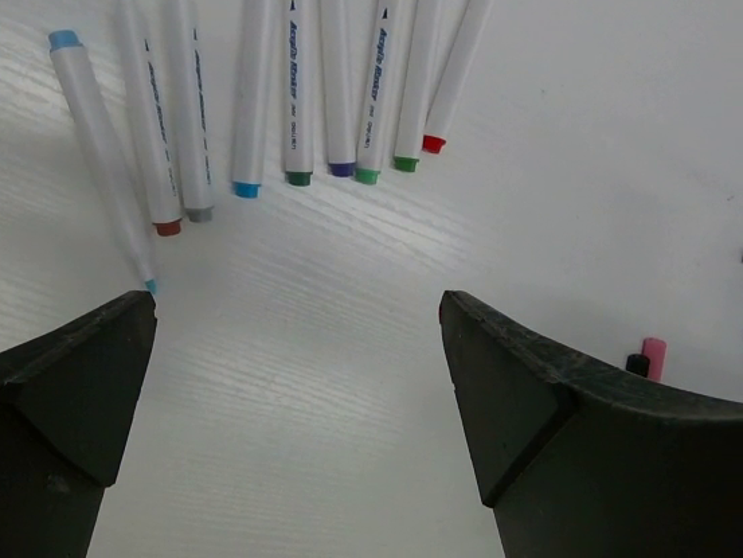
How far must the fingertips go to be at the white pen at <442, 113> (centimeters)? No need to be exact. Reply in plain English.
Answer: 15 centimeters in a straight line.
